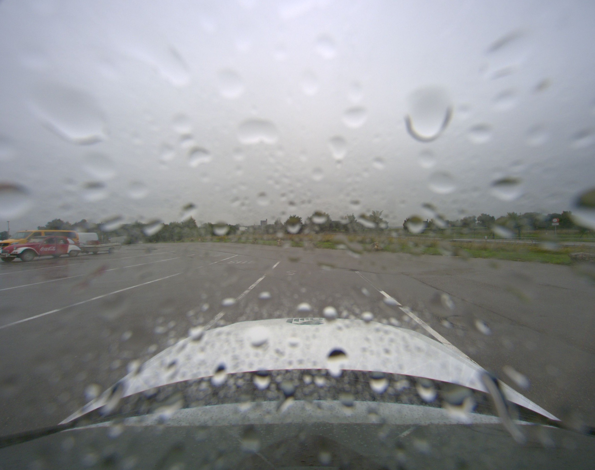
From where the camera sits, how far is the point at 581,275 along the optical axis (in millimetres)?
6664

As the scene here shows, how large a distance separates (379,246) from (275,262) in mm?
7870

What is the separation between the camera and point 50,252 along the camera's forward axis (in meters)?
14.3

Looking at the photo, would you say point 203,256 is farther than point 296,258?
Yes

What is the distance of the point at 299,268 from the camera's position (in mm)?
9934

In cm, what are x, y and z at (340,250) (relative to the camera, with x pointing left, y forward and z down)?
(-297, 1694, 128)

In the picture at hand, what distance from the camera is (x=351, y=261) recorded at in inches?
455

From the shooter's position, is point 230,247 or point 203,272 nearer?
point 203,272

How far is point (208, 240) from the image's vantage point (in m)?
39.2

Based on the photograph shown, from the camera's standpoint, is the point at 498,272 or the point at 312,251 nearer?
the point at 498,272

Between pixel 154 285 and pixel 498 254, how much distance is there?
49.9 feet

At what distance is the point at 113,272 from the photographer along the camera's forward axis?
30.3 ft

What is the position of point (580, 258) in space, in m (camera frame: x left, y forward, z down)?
(-9.81, 7.84, 0.88)

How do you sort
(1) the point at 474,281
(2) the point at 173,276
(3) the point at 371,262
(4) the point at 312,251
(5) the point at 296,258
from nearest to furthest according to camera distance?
(1) the point at 474,281, (2) the point at 173,276, (3) the point at 371,262, (5) the point at 296,258, (4) the point at 312,251

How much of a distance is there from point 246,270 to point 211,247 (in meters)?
17.9

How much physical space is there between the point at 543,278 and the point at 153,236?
80878mm

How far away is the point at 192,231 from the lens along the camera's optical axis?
7280 centimetres

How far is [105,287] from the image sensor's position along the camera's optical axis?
22.0 ft

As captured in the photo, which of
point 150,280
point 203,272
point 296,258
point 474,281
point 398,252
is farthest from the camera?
point 398,252

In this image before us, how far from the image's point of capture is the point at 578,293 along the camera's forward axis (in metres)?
4.98

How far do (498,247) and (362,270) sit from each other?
977cm

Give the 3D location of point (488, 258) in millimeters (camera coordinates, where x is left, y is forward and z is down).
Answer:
(-9017, 10751, 1160)

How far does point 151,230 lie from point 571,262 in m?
81.6
